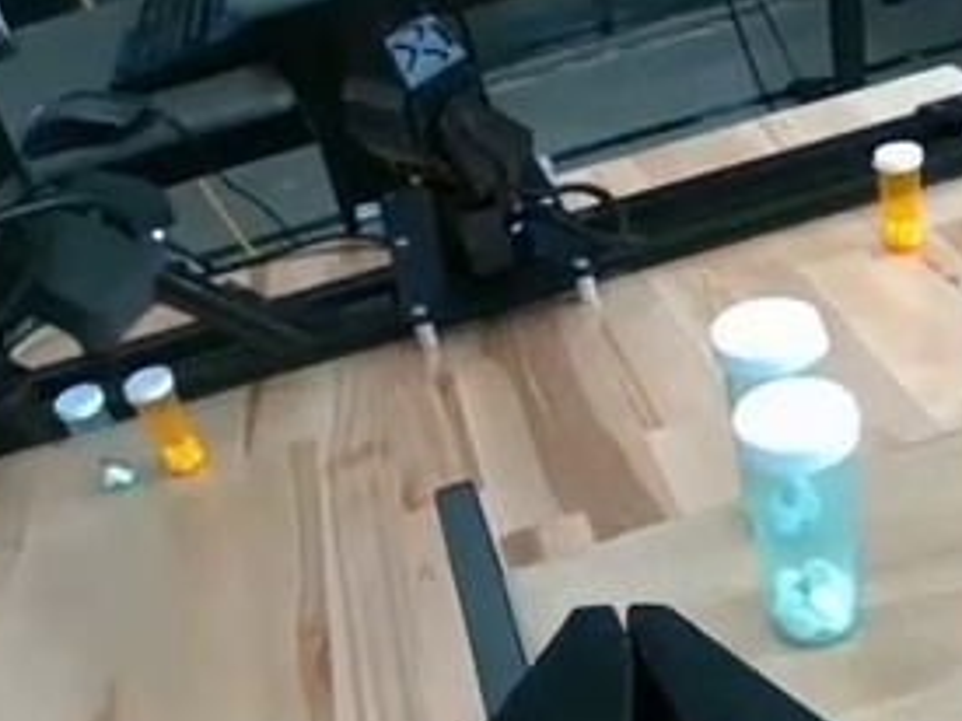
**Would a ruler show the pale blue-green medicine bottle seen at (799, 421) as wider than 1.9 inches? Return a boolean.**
false

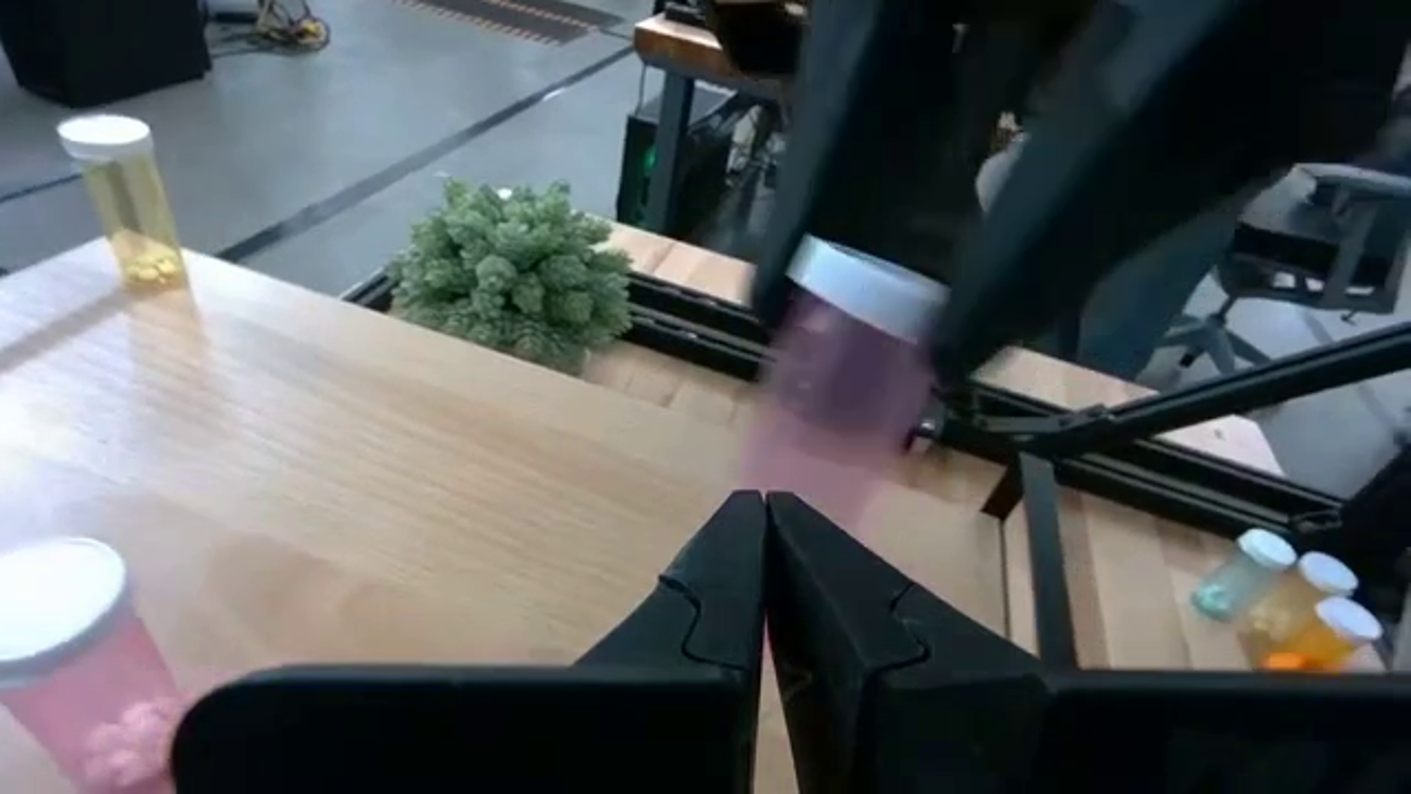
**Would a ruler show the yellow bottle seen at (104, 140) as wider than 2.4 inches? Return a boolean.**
false

